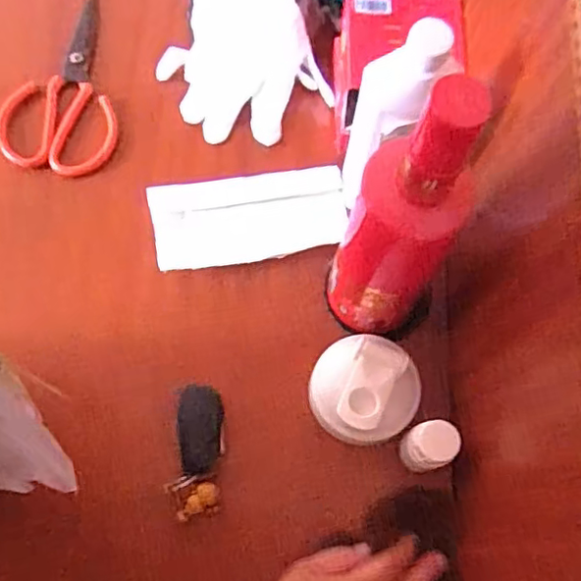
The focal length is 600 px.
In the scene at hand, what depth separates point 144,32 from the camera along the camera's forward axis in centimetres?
64.1

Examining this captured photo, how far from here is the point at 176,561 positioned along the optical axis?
0.46 m

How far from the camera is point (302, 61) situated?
1.956ft

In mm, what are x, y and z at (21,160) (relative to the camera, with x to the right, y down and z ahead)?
(-237, -109, 559)

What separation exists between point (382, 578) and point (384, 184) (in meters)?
0.28

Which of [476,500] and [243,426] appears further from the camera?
[243,426]

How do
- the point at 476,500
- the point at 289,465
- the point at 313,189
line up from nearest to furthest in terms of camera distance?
the point at 476,500, the point at 289,465, the point at 313,189

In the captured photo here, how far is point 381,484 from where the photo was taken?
0.47 metres

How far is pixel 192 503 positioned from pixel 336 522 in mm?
117

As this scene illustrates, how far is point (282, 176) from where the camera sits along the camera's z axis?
1.853ft

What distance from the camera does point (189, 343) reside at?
504 mm

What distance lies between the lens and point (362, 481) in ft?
1.55

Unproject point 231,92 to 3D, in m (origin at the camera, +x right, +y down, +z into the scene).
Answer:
(-0.054, -0.178, 0.592)

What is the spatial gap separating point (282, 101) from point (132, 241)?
19.4cm

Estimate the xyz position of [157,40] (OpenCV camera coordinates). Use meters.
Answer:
(-0.130, -0.239, 0.639)

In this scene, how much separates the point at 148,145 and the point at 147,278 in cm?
14.0

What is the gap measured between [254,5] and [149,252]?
0.829ft

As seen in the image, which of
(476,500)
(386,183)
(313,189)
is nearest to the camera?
(386,183)

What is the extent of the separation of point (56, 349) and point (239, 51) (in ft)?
1.05

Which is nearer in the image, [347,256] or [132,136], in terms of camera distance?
[347,256]

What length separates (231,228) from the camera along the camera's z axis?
54.2 centimetres

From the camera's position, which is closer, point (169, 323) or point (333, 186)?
point (169, 323)

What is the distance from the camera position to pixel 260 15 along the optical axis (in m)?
0.59
